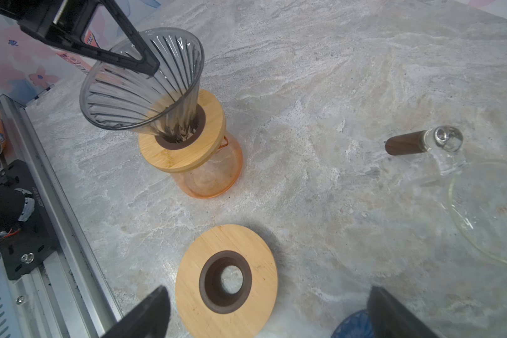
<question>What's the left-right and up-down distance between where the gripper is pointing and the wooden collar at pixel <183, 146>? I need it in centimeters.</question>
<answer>left 8.8 and up 1.5</answer>
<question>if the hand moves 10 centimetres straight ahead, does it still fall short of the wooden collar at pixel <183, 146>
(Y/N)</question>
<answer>Y.</answer>
